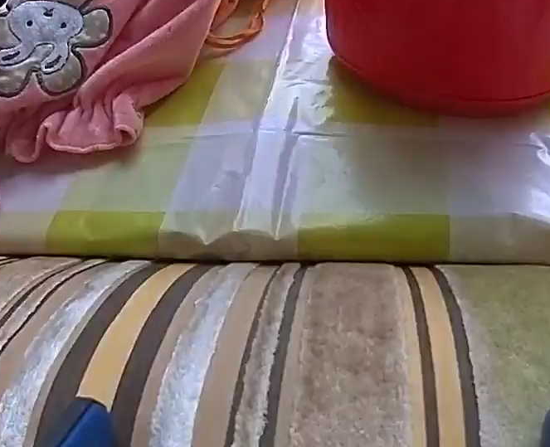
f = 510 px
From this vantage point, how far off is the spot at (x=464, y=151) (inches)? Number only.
8.2

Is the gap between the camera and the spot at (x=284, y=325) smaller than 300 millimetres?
yes

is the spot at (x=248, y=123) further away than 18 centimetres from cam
yes

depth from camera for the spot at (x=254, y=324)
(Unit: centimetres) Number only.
13.7

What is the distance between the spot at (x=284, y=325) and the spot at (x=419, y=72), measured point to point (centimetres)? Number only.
13.3

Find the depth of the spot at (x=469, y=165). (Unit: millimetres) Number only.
202

